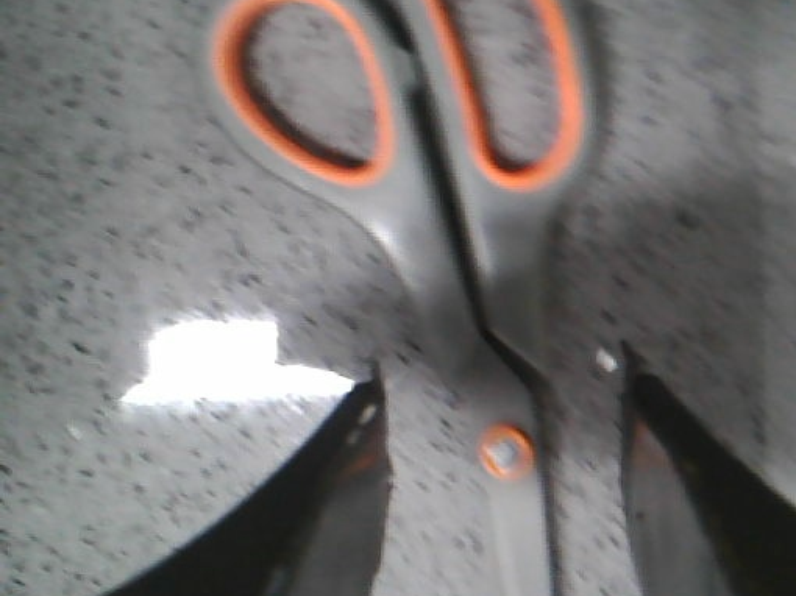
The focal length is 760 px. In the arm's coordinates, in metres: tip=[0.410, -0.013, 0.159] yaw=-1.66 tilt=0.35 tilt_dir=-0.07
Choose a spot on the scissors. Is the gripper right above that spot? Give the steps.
Scissors: pixel (473, 273)
Going straight down, the gripper lands at: (509, 379)
Offset right in the picture ≈ -0.007 m
Offset up in the picture ≈ 0.022 m
Picture right, in the arm's axes = (cos(yaw), sin(yaw)) = (cos(-1.66), sin(-1.66)) = (-0.089, -0.996)
Picture up, in the arm's axes = (-sin(yaw), cos(yaw)) = (0.996, -0.089)
Move = offset right · picture right + offset up · picture up = -0.007 · (-0.089, -0.996) + 0.022 · (0.996, -0.089) = (0.023, 0.005) m
Goal = tip + move = (0.410, -0.013) + (0.023, 0.005) = (0.433, -0.008) m
Length of the move = √(0.023² + 0.005²) = 0.024 m
Lined up (within 0.02 m)? 0.024 ≥ 0.02, so no
